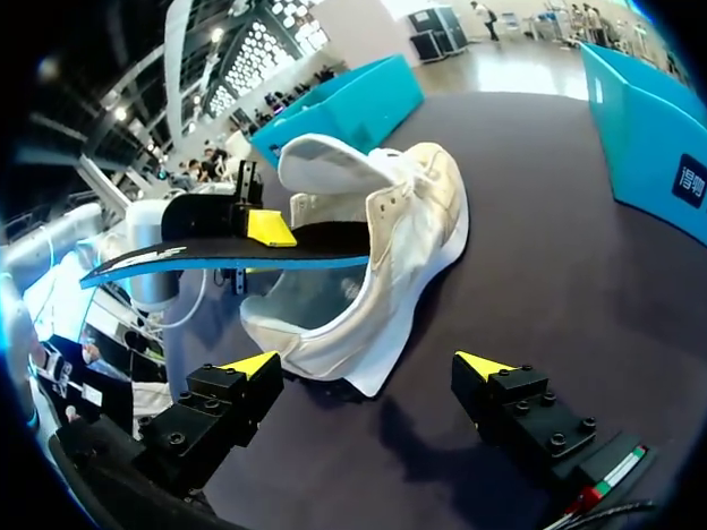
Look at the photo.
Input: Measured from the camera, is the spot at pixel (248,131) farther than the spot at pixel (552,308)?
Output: yep
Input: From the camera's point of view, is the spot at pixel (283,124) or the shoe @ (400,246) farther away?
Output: the spot at pixel (283,124)
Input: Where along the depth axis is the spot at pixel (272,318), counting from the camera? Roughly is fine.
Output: 14 centimeters
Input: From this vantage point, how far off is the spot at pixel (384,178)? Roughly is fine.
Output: 16 centimeters
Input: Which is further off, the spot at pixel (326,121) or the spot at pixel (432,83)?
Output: the spot at pixel (432,83)
